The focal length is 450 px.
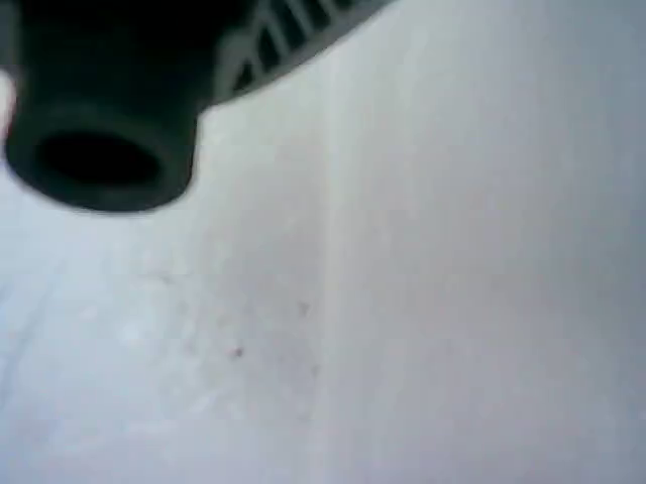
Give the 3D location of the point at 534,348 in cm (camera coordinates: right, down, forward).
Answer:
(9.6, 5.1, 22.0)

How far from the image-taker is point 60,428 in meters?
0.215

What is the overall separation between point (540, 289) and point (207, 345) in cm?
16.4

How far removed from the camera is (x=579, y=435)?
0.215 meters

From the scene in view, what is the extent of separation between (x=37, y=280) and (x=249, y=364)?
0.365 ft

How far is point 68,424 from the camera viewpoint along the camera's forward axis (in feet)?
0.705

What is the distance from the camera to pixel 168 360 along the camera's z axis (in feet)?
0.716

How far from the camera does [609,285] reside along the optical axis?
0.223 metres

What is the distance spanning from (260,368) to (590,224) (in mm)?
177

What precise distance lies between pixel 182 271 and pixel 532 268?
171 mm

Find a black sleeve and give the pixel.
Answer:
(101, 136)

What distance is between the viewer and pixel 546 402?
0.217 meters

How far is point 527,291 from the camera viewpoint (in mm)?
223

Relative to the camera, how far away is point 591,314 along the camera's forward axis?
22.2cm

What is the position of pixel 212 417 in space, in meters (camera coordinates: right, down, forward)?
(-0.057, 0.083, 0.216)
